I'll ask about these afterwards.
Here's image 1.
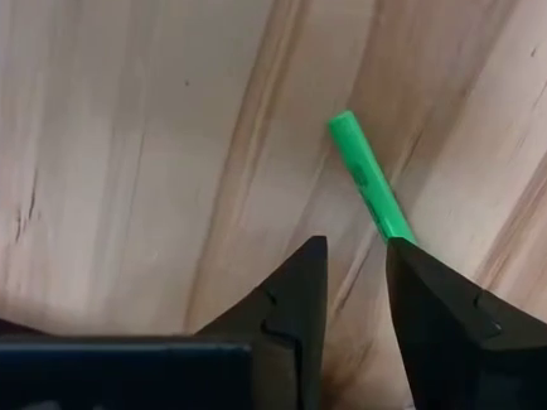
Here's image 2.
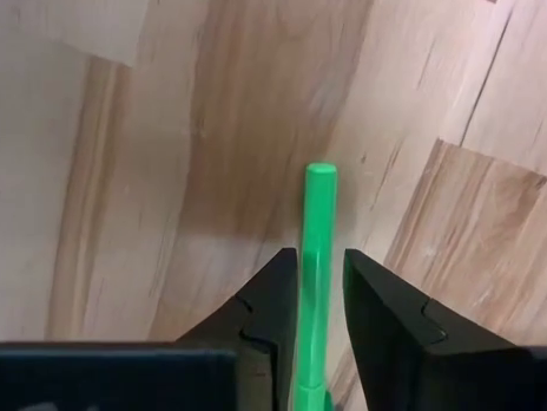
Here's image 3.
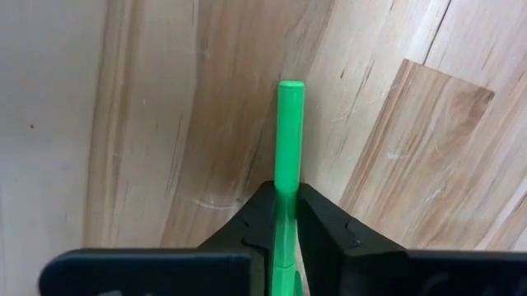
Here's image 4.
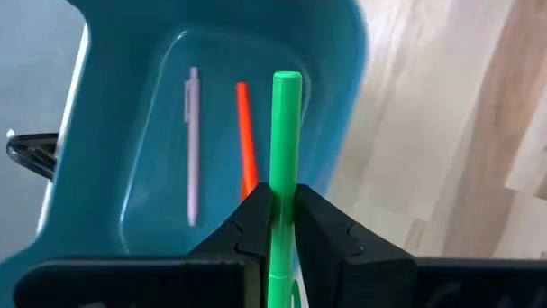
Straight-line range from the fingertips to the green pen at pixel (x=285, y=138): 2.7 centimetres.
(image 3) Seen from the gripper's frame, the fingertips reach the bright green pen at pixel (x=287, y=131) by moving 0.2 centimetres to the left, 2.9 centimetres up and 0.4 centimetres back.
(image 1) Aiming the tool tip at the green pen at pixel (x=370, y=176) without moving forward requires 0.4 centimetres to the right and 1.2 centimetres up.
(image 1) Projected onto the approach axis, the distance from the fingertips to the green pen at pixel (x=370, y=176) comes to 3.2 centimetres.
